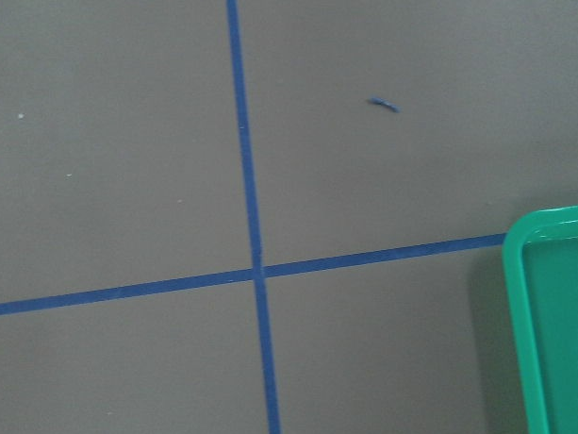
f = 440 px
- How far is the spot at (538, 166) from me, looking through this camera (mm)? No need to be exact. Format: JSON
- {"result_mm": 389}
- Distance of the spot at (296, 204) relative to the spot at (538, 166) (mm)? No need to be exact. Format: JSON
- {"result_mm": 218}
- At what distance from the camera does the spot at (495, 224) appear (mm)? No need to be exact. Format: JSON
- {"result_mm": 383}
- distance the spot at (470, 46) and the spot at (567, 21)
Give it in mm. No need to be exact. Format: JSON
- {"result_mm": 94}
